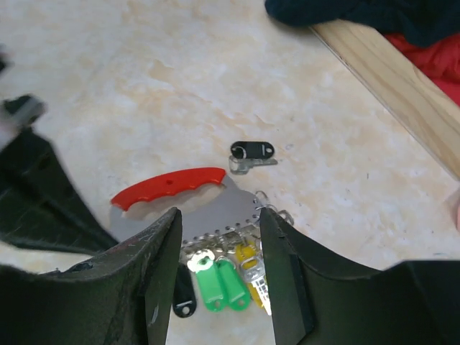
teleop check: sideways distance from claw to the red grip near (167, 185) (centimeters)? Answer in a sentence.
The lateral shift required before the jaws line up with the red grip near (167, 185) is 6.1 centimeters left.
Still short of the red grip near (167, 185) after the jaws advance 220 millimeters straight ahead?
no
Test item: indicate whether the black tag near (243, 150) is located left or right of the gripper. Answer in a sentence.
The side of the gripper that the black tag near (243, 150) is on is the right.
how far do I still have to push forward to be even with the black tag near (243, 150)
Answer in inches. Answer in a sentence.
The approach depth from the fingertips to the black tag near (243, 150) is about 5.4 inches.
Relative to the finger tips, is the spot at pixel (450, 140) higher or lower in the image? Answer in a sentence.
In the image, the spot at pixel (450, 140) appears higher than the finger tips.
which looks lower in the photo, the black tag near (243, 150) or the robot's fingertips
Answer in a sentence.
The robot's fingertips are lower in the photo.
